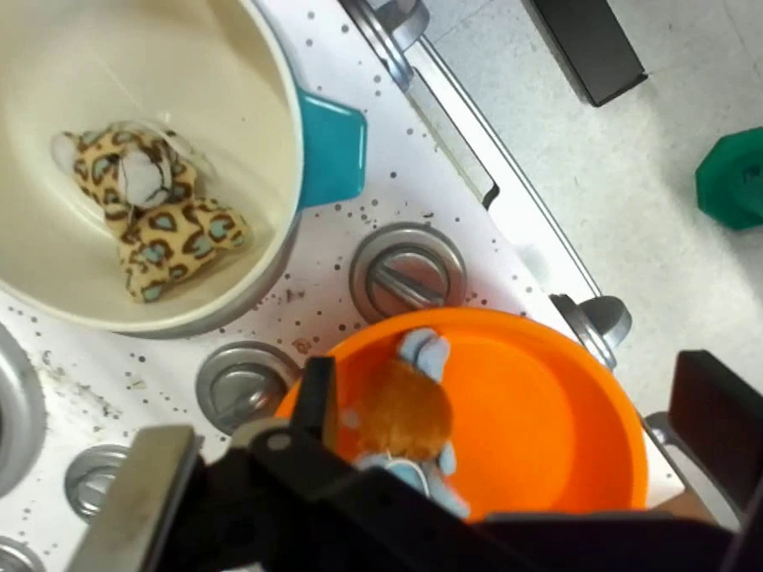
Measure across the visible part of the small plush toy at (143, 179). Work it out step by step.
Physical size ~ 6.0 cm
Endpoints: (112, 123), (195, 271)
Size in pixels = sqrt((195 - 112)**2 + (271 - 123)**2) = 170 px
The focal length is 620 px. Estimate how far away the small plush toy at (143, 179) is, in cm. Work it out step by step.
Depth = focal length * physical size / size in pixels = 620 * 6.0 / 170 = 21.9 cm
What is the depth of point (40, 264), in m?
0.220
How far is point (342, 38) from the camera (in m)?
0.252
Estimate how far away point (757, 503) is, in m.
0.089
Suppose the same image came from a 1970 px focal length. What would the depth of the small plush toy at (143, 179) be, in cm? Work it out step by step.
Depth = focal length * physical size / size in pixels = 1970 * 6.0 / 170 = 69.5 cm
